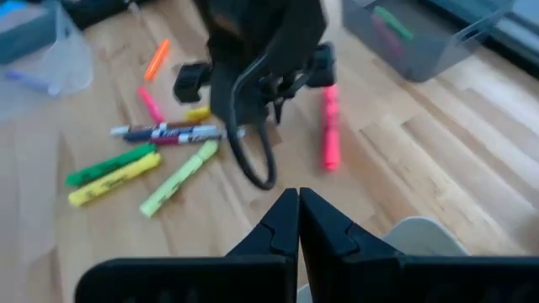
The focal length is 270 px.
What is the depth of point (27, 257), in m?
0.33
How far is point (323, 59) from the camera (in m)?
0.28
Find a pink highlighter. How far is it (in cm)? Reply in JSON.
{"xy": [332, 135], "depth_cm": 33.5}
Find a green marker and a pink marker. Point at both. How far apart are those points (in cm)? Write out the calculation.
Green marker: at (93, 172), depth ≈ 35.9 cm
Pink marker: at (146, 98), depth ≈ 42.0 cm
Gap in the image plane ≈ 12.0 cm
Depth gap = 42.0 - 35.9 = 6.1 cm
Total distance = sqrt(gap in the image plane^2 + depth gap^2) = sqrt(12.0^2 + 6.1^2) = 13.5 cm
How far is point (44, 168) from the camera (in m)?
0.39
